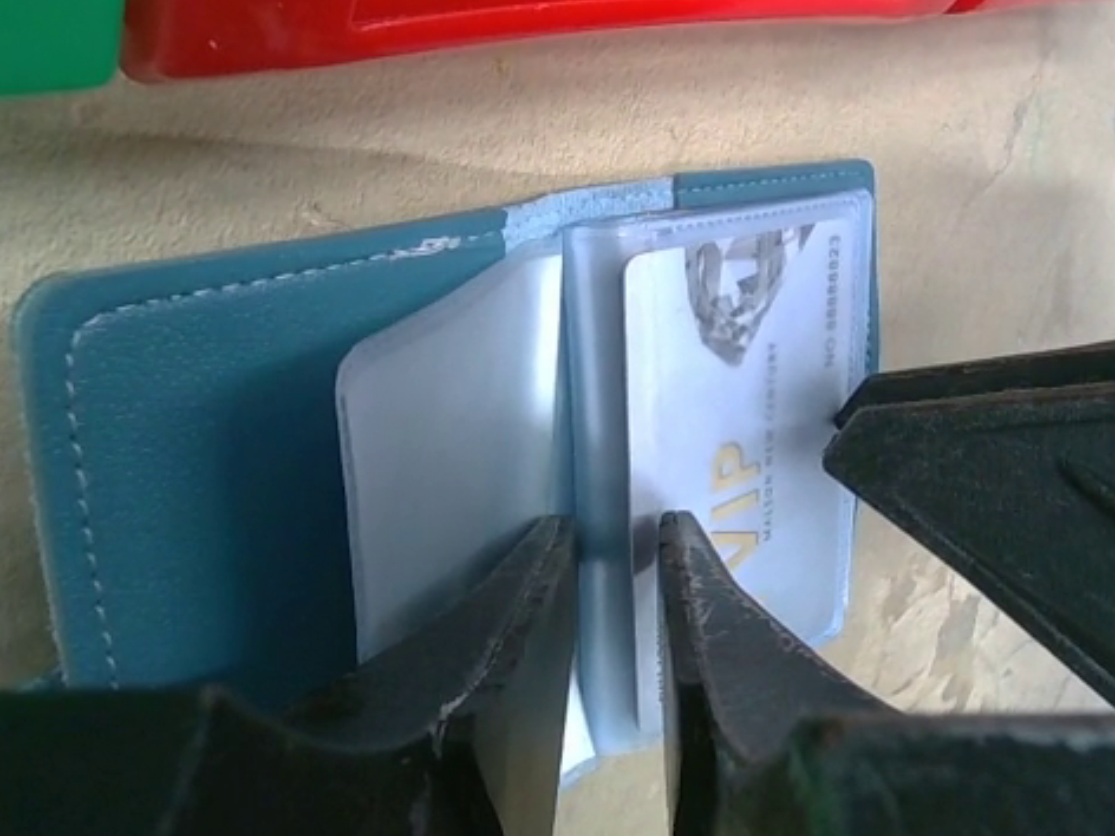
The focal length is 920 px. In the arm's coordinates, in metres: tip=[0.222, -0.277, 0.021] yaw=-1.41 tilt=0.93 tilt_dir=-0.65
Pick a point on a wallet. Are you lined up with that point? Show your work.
Wallet: at (194, 386)
Spot straight below the gripper: (615, 535)
Offset right in the picture ≈ -0.059 m
Offset up in the picture ≈ 0.035 m
Picture right, in the arm's axes = (cos(yaw), sin(yaw)) = (cos(-1.41), sin(-1.41)) = (0.160, -0.987)
Picture up, in the arm's axes = (-sin(yaw), cos(yaw)) = (0.987, 0.160)
Move = offset right * picture right + offset up * picture up = -0.059 * (0.160, -0.987) + 0.035 * (0.987, 0.160) = (0.025, 0.064) m
New position = tip + move = (0.222, -0.277) + (0.025, 0.064) = (0.247, -0.213) m
Length of the move = sqrt(0.025^2 + 0.064^2) = 0.069 m
Lined up (within 0.02 m)? 0.069 >= 0.02, so no
